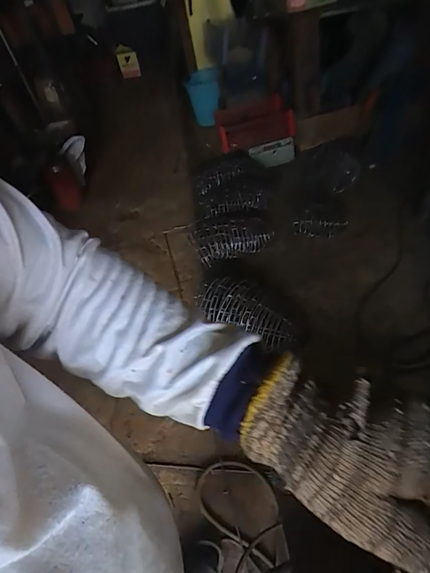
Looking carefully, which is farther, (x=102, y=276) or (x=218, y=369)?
(x=102, y=276)

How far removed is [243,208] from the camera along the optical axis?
2.146 meters

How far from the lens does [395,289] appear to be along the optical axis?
5.920 feet

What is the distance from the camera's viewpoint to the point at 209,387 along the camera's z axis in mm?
257

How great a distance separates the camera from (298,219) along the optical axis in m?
2.064

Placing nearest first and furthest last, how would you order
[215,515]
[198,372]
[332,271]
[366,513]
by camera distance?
[366,513], [198,372], [215,515], [332,271]

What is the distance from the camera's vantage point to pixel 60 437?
9.93 inches

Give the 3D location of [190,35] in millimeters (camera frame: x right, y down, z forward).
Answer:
(-132, -1364, 2081)

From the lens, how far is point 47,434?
24.7 centimetres

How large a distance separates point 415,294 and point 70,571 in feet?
6.020

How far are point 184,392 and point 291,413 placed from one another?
7.7 centimetres

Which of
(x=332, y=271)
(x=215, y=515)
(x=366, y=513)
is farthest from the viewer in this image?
(x=332, y=271)

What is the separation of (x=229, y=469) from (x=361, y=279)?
1.092 meters

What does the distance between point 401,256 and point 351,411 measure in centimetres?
196.3

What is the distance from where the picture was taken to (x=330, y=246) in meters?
1.882

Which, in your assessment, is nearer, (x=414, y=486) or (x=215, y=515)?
(x=414, y=486)

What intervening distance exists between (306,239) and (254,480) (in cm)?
119.0

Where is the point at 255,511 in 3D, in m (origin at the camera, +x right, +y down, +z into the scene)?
(0.118, 0.661, 1.127)

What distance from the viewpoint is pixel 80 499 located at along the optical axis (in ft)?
0.713

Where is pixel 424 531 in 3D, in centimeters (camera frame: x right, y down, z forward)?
(11.9, 13.9, 21.7)

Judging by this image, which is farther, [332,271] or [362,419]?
[332,271]

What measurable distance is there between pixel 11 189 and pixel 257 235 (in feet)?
5.501

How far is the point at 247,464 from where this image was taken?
1.229m
